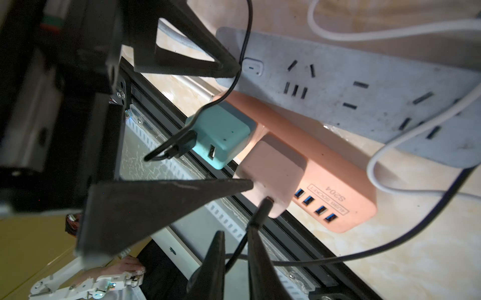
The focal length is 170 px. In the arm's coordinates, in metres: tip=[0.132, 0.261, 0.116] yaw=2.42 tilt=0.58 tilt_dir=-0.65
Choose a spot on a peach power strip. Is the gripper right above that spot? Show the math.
Peach power strip: pixel (346, 192)
Spot straight below the gripper: (250, 220)
Gap right in the image ≈ 0.049 m
Gap up in the image ≈ -0.002 m
Image right, in the arm's axes = (cos(yaw), sin(yaw)) = (cos(2.42), sin(2.42)) = (-0.751, 0.661)
Image up, in the arm's axes = (-sin(yaw), cos(yaw)) = (-0.661, -0.751)
Move = gap right * image right + gap up * image up = 0.049 * (-0.751, 0.661) + (-0.002) * (-0.661, -0.751) = (-0.035, 0.034) m
Target = tip + move = (0.132, 0.261) + (-0.035, 0.034) = (0.097, 0.295) m
Length of the move = sqrt((-0.035)^2 + 0.034^2) = 0.049 m
Lined up (within 0.02 m)? 0.049 >= 0.02, so no
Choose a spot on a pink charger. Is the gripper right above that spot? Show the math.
Pink charger: pixel (273, 166)
Spot straight below the gripper: (250, 220)
Gap right in the image ≈ 0.000 m
Gap up in the image ≈ 0.021 m
Image right, in the arm's axes = (cos(yaw), sin(yaw)) = (cos(2.42), sin(2.42)) = (-0.751, 0.661)
Image up, in the arm's axes = (-sin(yaw), cos(yaw)) = (-0.661, -0.751)
Move = gap right * image right + gap up * image up = 0.000 * (-0.751, 0.661) + 0.021 * (-0.661, -0.751) = (-0.014, -0.016) m
Target = tip + move = (0.132, 0.261) + (-0.014, -0.016) = (0.118, 0.245) m
Length of the move = sqrt((-0.014)^2 + (-0.016)^2) = 0.021 m
Lined up (within 0.02 m)? 0.021 >= 0.02, so no
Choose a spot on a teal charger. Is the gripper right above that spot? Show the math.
Teal charger: pixel (223, 132)
Spot straight below the gripper: (250, 220)
Gap right in the image ≈ -0.038 m
Gap up in the image ≈ 0.039 m
Image right, in the arm's axes = (cos(yaw), sin(yaw)) = (cos(2.42), sin(2.42)) = (-0.751, 0.661)
Image up, in the arm's axes = (-sin(yaw), cos(yaw)) = (-0.661, -0.751)
Move = gap right * image right + gap up * image up = -0.038 * (-0.751, 0.661) + 0.039 * (-0.661, -0.751) = (0.003, -0.054) m
Target = tip + move = (0.132, 0.261) + (0.003, -0.054) = (0.135, 0.207) m
Length of the move = sqrt(0.003^2 + (-0.054)^2) = 0.054 m
Lined up (within 0.02 m)? 0.054 >= 0.02, so no
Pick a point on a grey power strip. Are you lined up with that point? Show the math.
Grey power strip: pixel (364, 85)
Spot straight below the gripper: (250, 220)
Gap right in the image ≈ 0.039 m
Gap up in the image ≈ 0.071 m
Image right, in the arm's axes = (cos(yaw), sin(yaw)) = (cos(2.42), sin(2.42)) = (-0.751, 0.661)
Image up, in the arm's axes = (-sin(yaw), cos(yaw)) = (-0.661, -0.751)
Move = gap right * image right + gap up * image up = 0.039 * (-0.751, 0.661) + 0.071 * (-0.661, -0.751) = (-0.076, -0.028) m
Target = tip + move = (0.132, 0.261) + (-0.076, -0.028) = (0.056, 0.233) m
Length of the move = sqrt((-0.076)^2 + (-0.028)^2) = 0.081 m
Lined up (within 0.02 m)? 0.081 >= 0.02, so no
